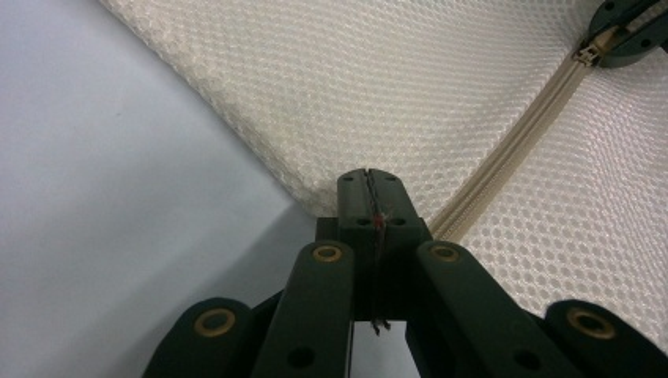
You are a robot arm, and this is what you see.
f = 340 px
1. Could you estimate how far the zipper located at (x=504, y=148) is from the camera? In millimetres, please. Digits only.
131
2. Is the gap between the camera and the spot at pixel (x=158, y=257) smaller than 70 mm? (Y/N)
N
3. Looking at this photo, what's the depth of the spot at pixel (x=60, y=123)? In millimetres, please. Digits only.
105
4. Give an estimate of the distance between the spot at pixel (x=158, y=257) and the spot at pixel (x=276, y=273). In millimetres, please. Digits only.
34
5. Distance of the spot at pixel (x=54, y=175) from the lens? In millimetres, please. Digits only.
100
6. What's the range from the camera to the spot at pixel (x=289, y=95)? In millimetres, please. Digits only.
121
